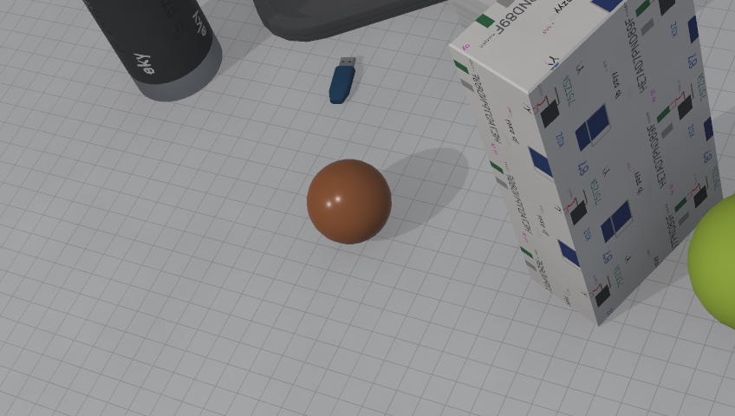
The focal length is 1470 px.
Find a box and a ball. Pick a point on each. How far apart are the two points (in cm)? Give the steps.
Box: at (593, 136), depth ≈ 55.3 cm
Ball: at (348, 201), depth ≈ 66.8 cm
Gap across the image ≈ 9.6 cm
Depth gap = 66.8 - 55.3 = 11.5 cm
Total distance = √(gap across the image² + depth gap²) = √(9.6² + 11.5²) = 15.0 cm
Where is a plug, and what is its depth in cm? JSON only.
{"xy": [342, 81], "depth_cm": 75.3}
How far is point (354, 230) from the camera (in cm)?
67.3
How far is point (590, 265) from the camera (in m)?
0.603
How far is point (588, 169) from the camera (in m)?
0.563
